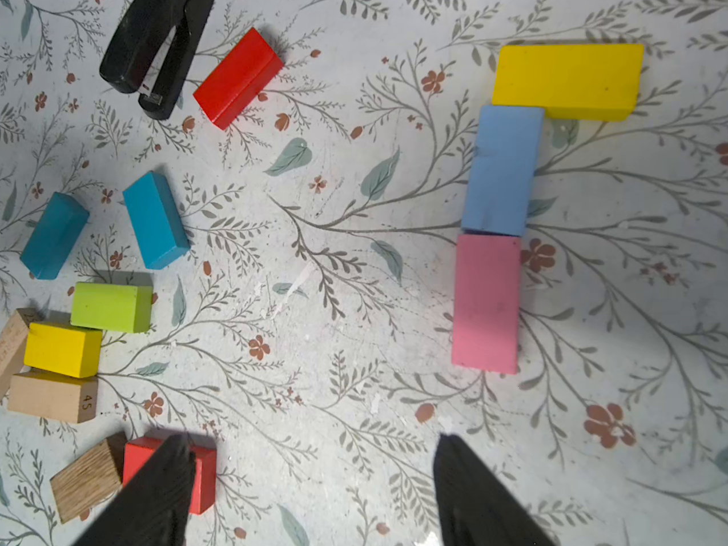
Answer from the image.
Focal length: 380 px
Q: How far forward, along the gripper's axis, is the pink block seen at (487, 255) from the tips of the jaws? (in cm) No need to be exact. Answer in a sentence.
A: In the gripper's forward direction, the gap from the tips to the pink block seen at (487, 255) measures 10 cm.
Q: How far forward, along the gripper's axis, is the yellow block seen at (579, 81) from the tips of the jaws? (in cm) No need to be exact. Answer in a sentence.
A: In the gripper's forward direction, the gap from the tips to the yellow block seen at (579, 81) measures 13 cm.
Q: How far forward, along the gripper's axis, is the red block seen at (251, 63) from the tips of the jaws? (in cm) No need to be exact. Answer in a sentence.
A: In the gripper's forward direction, the gap from the tips to the red block seen at (251, 63) measures 21 cm.
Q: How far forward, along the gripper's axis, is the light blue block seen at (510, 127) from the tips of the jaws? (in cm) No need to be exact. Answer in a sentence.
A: In the gripper's forward direction, the gap from the tips to the light blue block seen at (510, 127) measures 13 cm.
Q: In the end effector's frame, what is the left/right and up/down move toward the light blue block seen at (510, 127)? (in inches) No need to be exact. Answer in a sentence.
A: To line the gripper up with the light blue block seen at (510, 127) in its own frame, it should move 4 in right and 2 in up.
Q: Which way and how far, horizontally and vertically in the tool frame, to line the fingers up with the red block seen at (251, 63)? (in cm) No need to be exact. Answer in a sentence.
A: To line the gripper up with the red block seen at (251, 63) in its own frame, it should move 5 cm left and 7 cm up.
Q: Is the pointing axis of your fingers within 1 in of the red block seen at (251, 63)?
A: No
